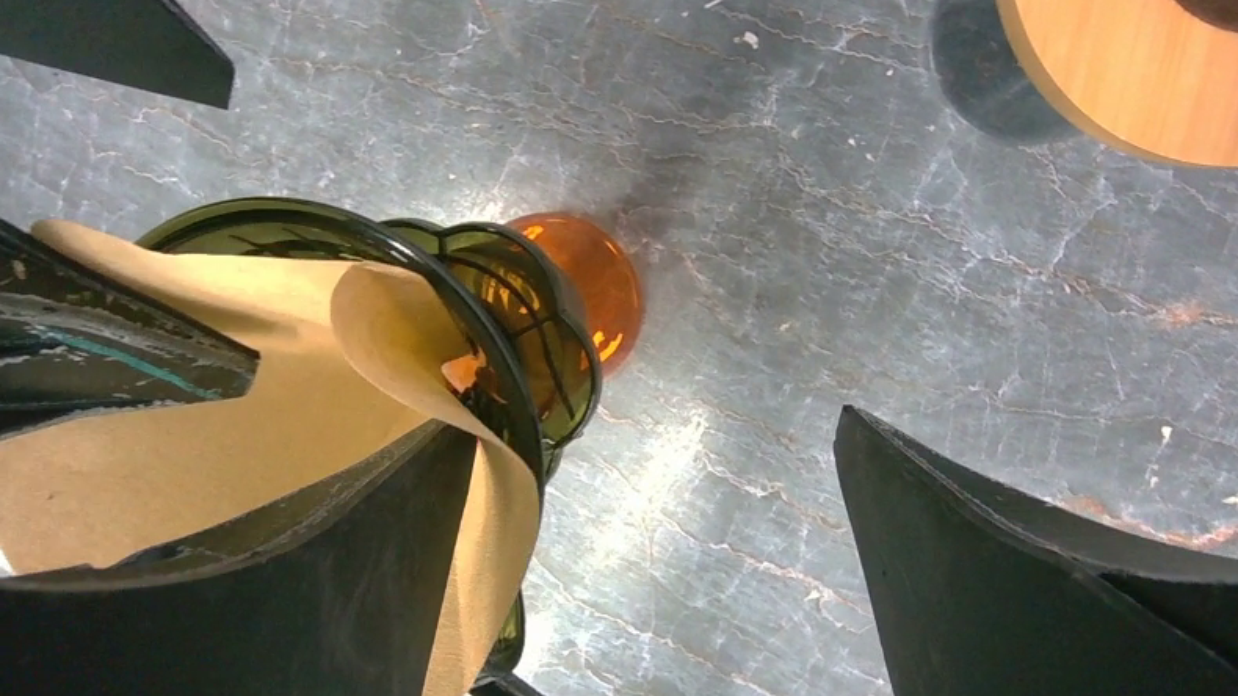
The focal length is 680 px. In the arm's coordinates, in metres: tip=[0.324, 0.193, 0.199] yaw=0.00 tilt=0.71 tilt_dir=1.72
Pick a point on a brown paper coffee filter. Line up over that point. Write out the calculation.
Brown paper coffee filter: pixel (123, 478)
Going straight down, the gripper lands at: (702, 314)
Error right in the picture ≈ -0.108 m
Error up in the picture ≈ -0.007 m
Picture right, in the arm's axes = (cos(yaw), sin(yaw)) = (cos(0.00), sin(0.00)) = (1.000, 0.000)
Picture up, in the arm's axes = (-sin(yaw), cos(yaw)) = (0.000, 1.000)
Move = error right * picture right + error up * picture up = -0.108 * (1.000, 0.000) + (-0.007) * (0.000, 1.000) = (-0.108, -0.007) m
Target = tip + move = (0.324, 0.193) + (-0.108, -0.007) = (0.216, 0.186) m
Length of the move = sqrt((-0.108)^2 + (-0.007)^2) = 0.108 m
Already lined up (within 0.02 m)? 0.108 >= 0.02, so no
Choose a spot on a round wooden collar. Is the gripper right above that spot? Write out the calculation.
Round wooden collar: pixel (1193, 93)
Going straight down, the gripper lands at: (702, 314)
Error right in the picture ≈ 0.126 m
Error up in the picture ≈ 0.075 m
Picture right, in the arm's axes = (cos(yaw), sin(yaw)) = (cos(0.00), sin(0.00)) = (1.000, 0.000)
Picture up, in the arm's axes = (-sin(yaw), cos(yaw)) = (0.000, 1.000)
Move = error right * picture right + error up * picture up = 0.126 * (1.000, 0.000) + 0.075 * (0.000, 1.000) = (0.126, 0.075) m
Target = tip + move = (0.324, 0.193) + (0.126, 0.075) = (0.450, 0.268) m
Length of the move = sqrt(0.126^2 + 0.075^2) = 0.147 m
Lined up (within 0.02 m)? 0.147 >= 0.02, so no
